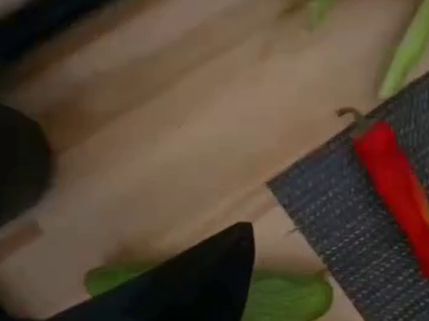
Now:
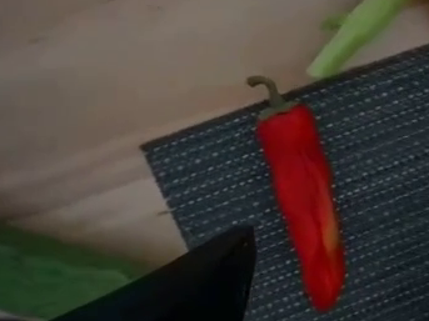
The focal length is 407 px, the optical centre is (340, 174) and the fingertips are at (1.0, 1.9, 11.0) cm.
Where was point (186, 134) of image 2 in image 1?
[298, 165]
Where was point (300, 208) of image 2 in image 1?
[400, 199]
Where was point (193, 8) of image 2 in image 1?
[283, 71]
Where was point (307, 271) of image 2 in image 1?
[416, 248]
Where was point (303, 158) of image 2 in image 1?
[393, 160]
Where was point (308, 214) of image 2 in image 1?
[407, 202]
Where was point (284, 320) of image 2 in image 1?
[404, 295]
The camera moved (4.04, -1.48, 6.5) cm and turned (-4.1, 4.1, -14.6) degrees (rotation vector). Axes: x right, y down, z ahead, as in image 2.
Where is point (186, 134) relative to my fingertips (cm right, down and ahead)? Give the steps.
Match in image 1: (298, 165)
Lens distortion: small
Corrected for the turn = (298, 165) rotated by (4.1, -4.1, 14.6) degrees = (276, 122)
Shift in x = 276 − 186 = 90 px
Pixels from centre = 276 − 340 = -64 px
Depth = (focal length × move right − pixels from centre × move ahead) ÷ shift = (407 × 4.04 − (-64) × 6.5) ÷ 90 = (1644.28 − (-416)) ÷ 90 = 2060.28 ÷ 90 = 22.9 cm
Right of the camera = (x − centre x) × depth ÷ focal length = (186 − 340) × 22.9 ÷ 407 = -8.7 cm
Down from the camera = (y − centre y) × depth ÷ focal length = (134 − 174) × 22.9 ÷ 407 = -2.3 cm
From the fingertips = (right, down, depth) − fingertips = (-8.7, -2.3, 22.9) − (1.0, 1.9, 11.0) = (-9.7, -4.2, 11.9) cm
Would closing now pinch that exact spot? no
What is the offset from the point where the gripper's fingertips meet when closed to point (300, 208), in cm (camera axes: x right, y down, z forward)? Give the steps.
Match in image 1: (400, 199)
Lens distortion: small
Corrected for the turn = (400, 199) rotated by (4.1, -4.1, 14.6) degrees = (366, 181)
Shift in x = 366 − 300 = 66 px
Pixels from centre = 366 − 340 = 26 px
Depth = (focal length × move right − pixels from centre × move ahead) ÷ shift = (407 × 4.04 − 26 × 6.5) ÷ 66 = (1644.28 − 169) ÷ 66 = 1475.28 ÷ 66 = 22.4 cm
Right of the camera = (x − centre x) × depth ÷ focal length = (300 − 340) × 22.4 ÷ 407 = -2.2 cm
Down from the camera = (y − centre y) × depth ÷ focal length = (208 − 174) × 22.4 ÷ 407 = 1.9 cm
From the fingertips = (right, down, depth) − fingertips = (-2.2, 1.9, 22.4) − (1.0, 1.9, 11.0) = (-3.2, 0.0, 11.4) cm
Would closing now pinch that exact spot? no
